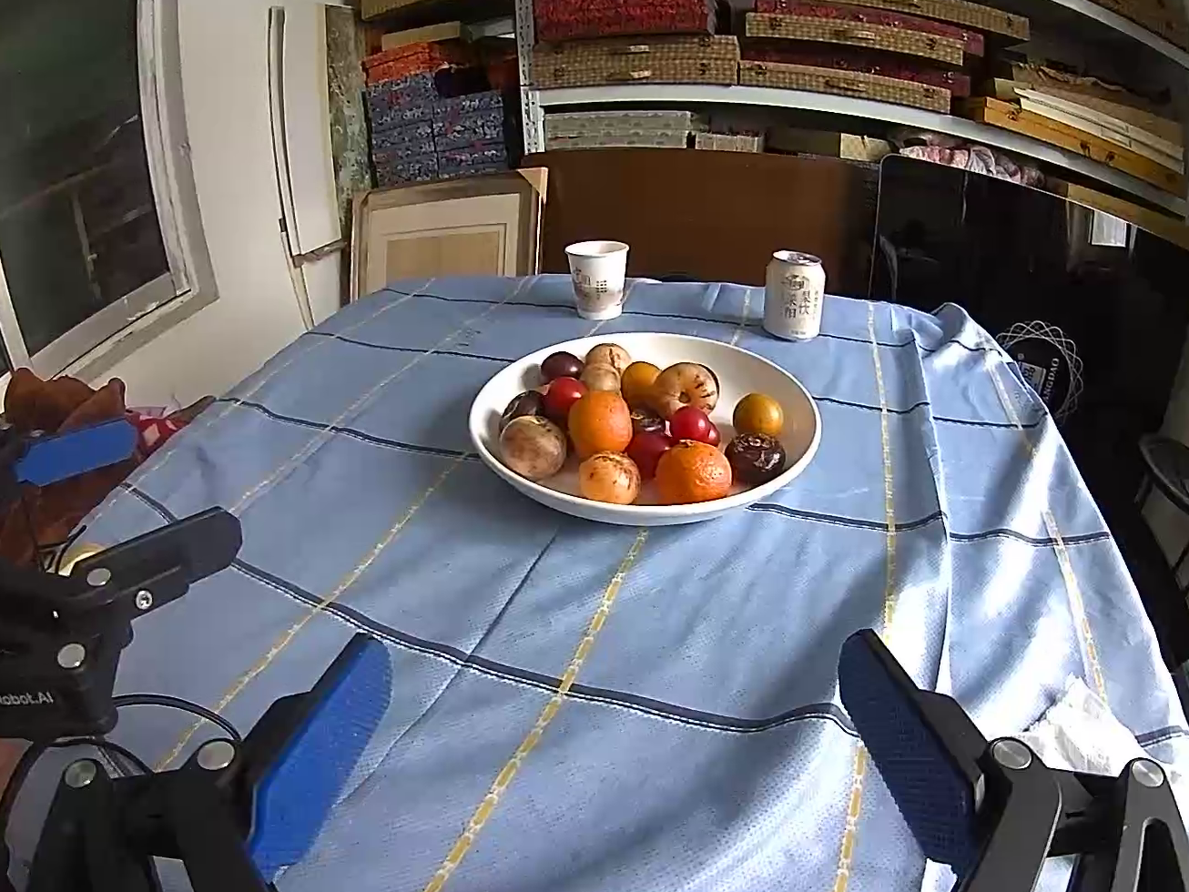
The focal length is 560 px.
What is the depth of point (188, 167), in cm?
95.3
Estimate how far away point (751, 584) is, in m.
0.313
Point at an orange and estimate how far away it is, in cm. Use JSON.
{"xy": [692, 472], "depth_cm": 33.0}
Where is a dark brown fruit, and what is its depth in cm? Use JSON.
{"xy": [757, 456], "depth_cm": 35.9}
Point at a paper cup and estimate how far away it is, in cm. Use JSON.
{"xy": [595, 263], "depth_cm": 60.4}
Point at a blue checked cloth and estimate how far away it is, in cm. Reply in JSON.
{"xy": [615, 814], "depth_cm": 20.4}
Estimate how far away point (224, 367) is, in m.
1.254
